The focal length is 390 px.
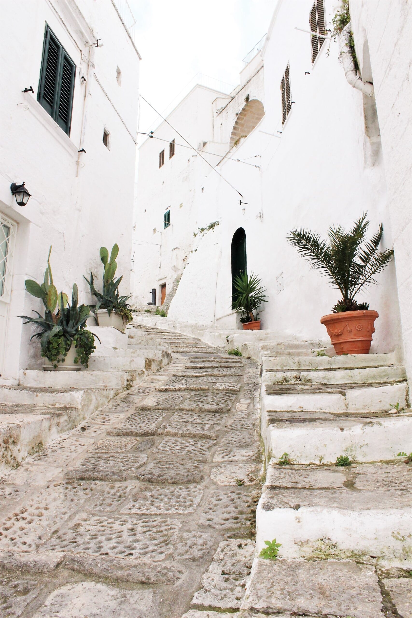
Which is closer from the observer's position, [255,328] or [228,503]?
[228,503]

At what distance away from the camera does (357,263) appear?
13.6 feet

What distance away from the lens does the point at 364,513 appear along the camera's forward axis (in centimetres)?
128

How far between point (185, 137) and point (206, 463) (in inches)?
717

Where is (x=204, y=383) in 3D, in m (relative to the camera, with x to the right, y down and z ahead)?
(-0.01, 0.76, 4.02)

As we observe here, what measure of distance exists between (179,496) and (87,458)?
757 mm

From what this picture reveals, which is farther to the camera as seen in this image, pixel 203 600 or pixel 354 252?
pixel 354 252

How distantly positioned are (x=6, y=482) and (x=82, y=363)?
227 centimetres

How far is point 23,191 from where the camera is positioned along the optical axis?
4012 mm

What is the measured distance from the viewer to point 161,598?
123 centimetres

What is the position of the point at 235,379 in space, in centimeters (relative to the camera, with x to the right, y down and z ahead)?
(31, 74, 415)

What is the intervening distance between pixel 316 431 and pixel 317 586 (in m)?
0.83

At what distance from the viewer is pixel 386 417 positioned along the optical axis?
2070mm

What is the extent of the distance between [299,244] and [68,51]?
4.21 meters

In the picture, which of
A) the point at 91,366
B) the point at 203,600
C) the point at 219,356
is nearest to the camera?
the point at 203,600

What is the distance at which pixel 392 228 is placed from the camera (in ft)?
8.37

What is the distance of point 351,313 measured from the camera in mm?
3748

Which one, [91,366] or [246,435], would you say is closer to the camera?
[246,435]

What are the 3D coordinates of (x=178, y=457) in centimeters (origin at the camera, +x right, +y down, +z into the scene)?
(-16, 86, 230)

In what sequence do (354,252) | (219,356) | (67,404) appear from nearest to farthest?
(67,404) → (354,252) → (219,356)

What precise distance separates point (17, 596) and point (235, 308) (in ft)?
25.8

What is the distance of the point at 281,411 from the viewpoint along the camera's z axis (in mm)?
2355

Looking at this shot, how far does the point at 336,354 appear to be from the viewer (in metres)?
4.16
